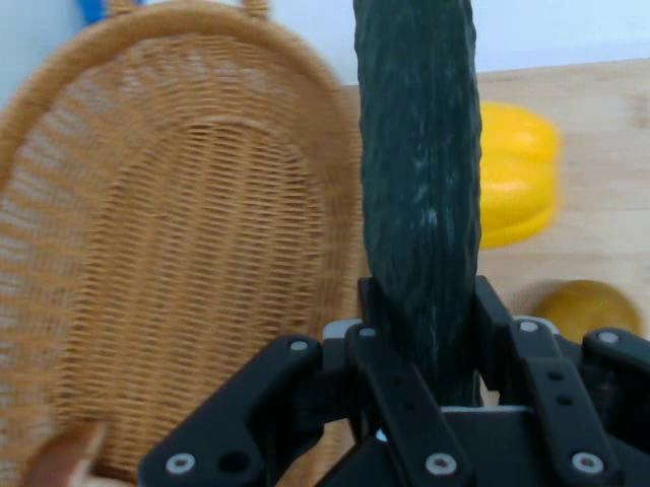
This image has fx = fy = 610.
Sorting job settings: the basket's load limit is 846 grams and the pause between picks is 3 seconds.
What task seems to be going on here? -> The gripper seems to be picking up produce, perhaps to put it in the basket.
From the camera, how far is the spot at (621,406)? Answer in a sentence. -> Seen from the camera, the spot at (621,406) lies at a depth of 141 millimeters.
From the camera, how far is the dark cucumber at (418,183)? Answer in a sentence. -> By my estimate, the dark cucumber at (418,183) is 164 millimeters from the camera.
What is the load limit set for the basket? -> The basket's load limit is 846 grams.
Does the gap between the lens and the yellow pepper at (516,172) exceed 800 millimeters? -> No.
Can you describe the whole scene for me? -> A black gripper holds a long, dark green cucumber upright in the view, with an oval woven basket to its left. To the right, a yellow pepper and a rounded brownish-yellow item sit on a light wooden surface. A brown object is partly visible at the lower left.
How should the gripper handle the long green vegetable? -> Hold it firmly enough that it doesn't slip, but gently enough not to bruise its skin.
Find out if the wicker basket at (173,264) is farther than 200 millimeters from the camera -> Yes.
